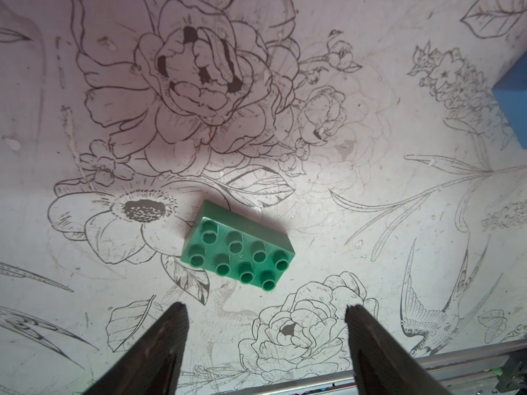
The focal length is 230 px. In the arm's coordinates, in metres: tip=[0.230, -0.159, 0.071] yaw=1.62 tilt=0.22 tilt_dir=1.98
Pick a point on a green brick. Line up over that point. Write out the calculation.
Green brick: at (231, 246)
Going straight down, the gripper lands at: (254, 248)
Offset right in the image ~ -0.014 m
Offset up in the image ~ 0.003 m
Image right, in the arm's axes = (cos(yaw), sin(yaw)) = (cos(1.62), sin(1.62)) = (-0.049, 0.999)
Image up, in the arm's axes = (-sin(yaw), cos(yaw)) = (-0.999, -0.049)
Move = offset right * image right + offset up * image up = -0.014 * (-0.049, 0.999) + 0.003 * (-0.999, -0.049) = (-0.002, -0.014) m
New position = tip + move = (0.230, -0.159) + (-0.002, -0.014) = (0.228, -0.173) m
Distance to move = sqrt((-0.002)**2 + (-0.014)**2) = 0.014 m
Already lined up (within 0.02 m)? 0.014 < 0.02, so yes
